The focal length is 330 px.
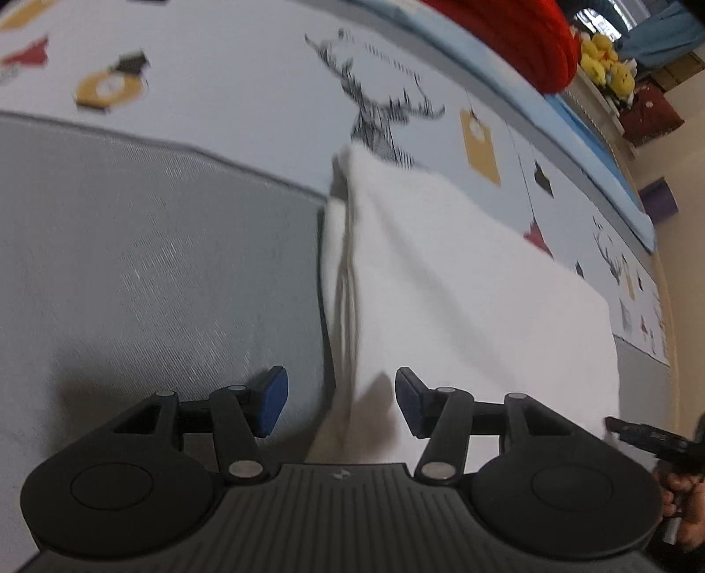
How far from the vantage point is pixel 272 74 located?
23.5 cm

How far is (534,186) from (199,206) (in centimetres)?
44.8

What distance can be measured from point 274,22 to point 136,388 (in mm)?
366

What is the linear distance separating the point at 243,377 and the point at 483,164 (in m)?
0.349

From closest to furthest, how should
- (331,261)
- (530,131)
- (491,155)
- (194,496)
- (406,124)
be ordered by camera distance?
(194,496)
(331,261)
(406,124)
(491,155)
(530,131)

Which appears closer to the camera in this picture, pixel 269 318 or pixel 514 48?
pixel 269 318

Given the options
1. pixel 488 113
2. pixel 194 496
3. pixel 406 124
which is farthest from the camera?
pixel 488 113

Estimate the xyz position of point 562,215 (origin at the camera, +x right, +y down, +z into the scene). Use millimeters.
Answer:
(355, -130, 440)

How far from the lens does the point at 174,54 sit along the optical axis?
194 millimetres

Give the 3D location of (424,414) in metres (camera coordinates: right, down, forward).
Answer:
(0.027, 0.040, 0.104)

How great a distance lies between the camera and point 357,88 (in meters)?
0.280

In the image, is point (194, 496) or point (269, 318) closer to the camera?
point (194, 496)

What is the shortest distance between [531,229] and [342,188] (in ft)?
0.884

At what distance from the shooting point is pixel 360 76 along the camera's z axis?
29.0cm

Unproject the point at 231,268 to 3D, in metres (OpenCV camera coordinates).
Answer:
(-0.064, -0.015, 0.178)

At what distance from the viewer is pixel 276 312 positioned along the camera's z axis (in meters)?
0.183

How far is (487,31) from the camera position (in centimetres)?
50.2

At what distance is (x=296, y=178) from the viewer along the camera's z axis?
215 mm

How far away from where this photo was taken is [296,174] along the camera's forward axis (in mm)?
216

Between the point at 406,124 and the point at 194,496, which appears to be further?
the point at 406,124

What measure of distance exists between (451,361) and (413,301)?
0.044 m

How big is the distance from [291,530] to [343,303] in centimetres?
14.2

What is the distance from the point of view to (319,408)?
6.97 inches
